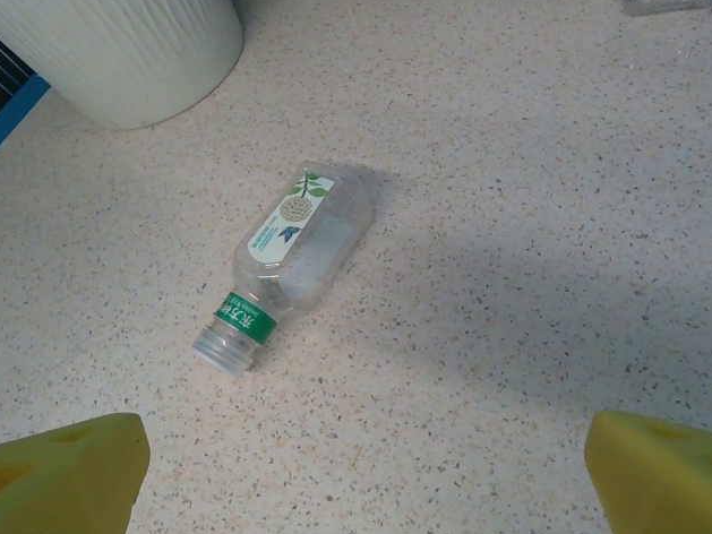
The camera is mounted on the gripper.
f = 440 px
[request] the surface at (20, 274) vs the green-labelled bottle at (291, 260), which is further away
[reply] the surface at (20, 274)
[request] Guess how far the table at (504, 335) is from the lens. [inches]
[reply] about 11.5 in
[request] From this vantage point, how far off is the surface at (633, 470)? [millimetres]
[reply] about 77 mm
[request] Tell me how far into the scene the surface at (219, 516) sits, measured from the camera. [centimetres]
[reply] about 27.9 cm
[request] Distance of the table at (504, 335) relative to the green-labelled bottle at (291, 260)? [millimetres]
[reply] about 151 mm
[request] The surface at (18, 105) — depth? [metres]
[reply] about 0.600 m
